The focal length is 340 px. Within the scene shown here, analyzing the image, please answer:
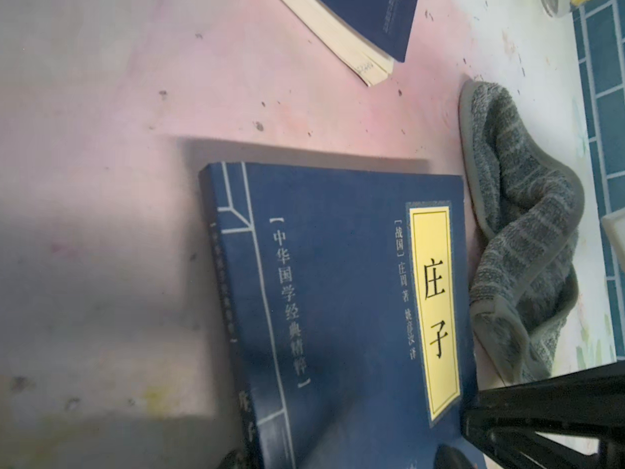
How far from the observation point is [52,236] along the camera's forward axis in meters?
0.082

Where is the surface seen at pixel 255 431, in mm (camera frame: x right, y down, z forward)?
(-15, 49, 88)

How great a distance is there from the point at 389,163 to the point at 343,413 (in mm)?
108

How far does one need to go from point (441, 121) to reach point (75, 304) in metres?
0.196

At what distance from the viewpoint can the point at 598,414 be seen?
0.111 metres

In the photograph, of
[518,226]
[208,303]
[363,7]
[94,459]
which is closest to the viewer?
[94,459]

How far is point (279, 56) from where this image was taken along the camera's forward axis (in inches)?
5.16

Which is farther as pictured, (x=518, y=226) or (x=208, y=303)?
(x=518, y=226)

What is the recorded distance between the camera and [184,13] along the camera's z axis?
11.0cm

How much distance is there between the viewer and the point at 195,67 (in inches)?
4.30

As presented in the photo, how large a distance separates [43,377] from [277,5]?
0.131 m

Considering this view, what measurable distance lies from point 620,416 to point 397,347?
0.082 m

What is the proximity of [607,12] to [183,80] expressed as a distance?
0.710 metres

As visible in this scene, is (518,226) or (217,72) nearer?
(217,72)

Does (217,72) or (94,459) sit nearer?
(94,459)

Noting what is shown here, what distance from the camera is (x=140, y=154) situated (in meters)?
0.096

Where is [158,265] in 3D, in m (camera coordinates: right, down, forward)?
(-0.040, 0.008, 0.094)

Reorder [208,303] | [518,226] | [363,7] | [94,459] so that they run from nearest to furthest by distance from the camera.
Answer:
[94,459], [208,303], [363,7], [518,226]

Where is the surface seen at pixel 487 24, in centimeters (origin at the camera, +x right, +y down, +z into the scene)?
(14.2, -15.7, 27.0)

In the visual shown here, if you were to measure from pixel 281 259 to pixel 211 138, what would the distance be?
4.2 cm

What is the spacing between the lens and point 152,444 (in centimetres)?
8.6

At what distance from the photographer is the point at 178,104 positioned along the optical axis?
104 millimetres

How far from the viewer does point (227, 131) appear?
0.112 meters
